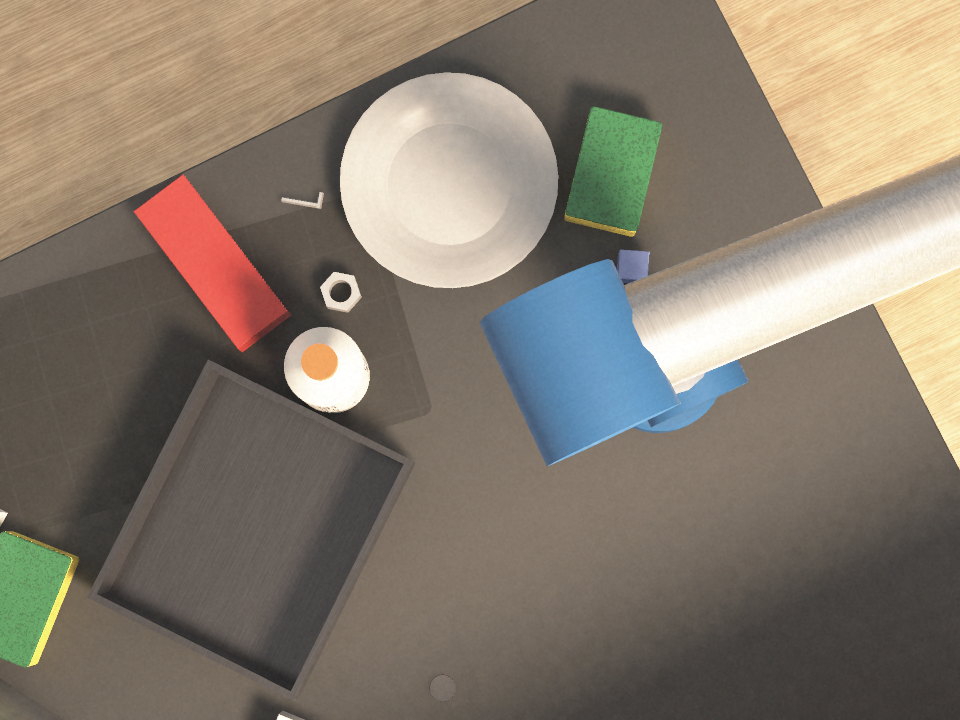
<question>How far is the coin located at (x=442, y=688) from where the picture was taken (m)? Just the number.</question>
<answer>1.69</answer>
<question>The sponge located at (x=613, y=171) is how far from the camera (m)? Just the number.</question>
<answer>1.70</answer>
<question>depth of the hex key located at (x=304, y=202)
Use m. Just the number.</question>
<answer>1.73</answer>
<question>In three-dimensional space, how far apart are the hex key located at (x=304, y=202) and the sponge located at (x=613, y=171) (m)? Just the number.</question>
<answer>0.28</answer>
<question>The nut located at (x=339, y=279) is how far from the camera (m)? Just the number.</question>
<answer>1.71</answer>
